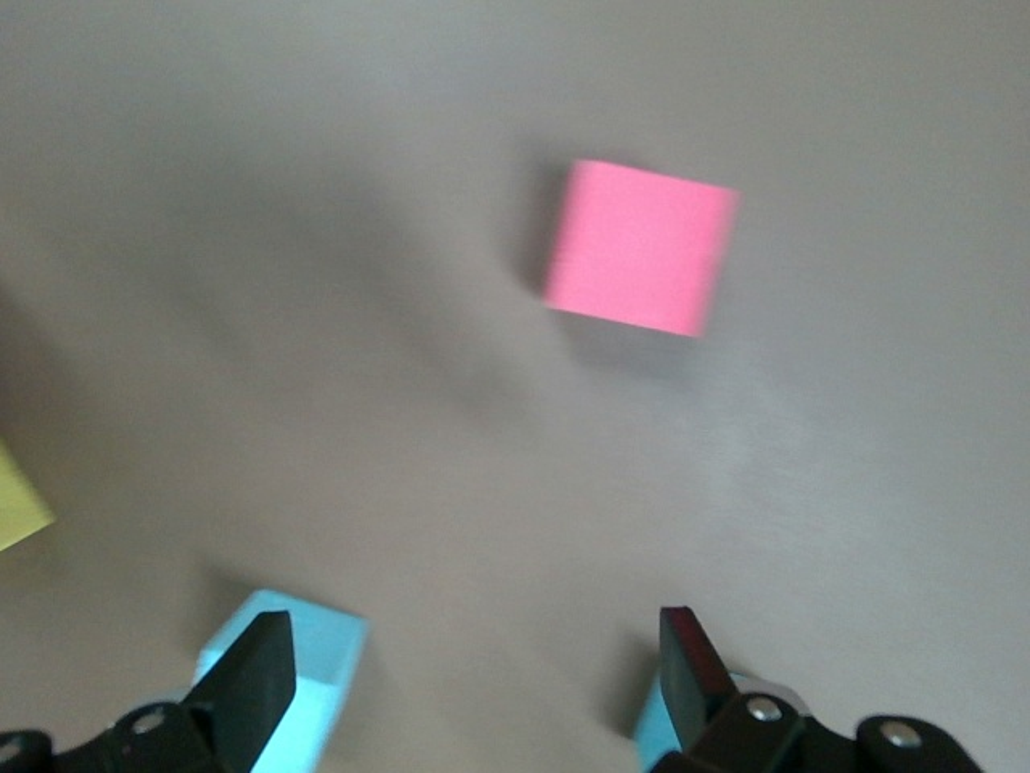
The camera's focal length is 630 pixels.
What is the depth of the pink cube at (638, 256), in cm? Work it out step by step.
Actual size ≈ 5.9 cm
Opposite edges: (624, 322), (656, 174)
Size in the image = √((656 - 624)² + (322 - 174)²) = 151 px
Depth = focal length × actual size / size in the image = 630 × 5.9 / 151 = 24.6 cm
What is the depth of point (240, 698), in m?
0.12
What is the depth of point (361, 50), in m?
0.29
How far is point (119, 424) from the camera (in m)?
0.32
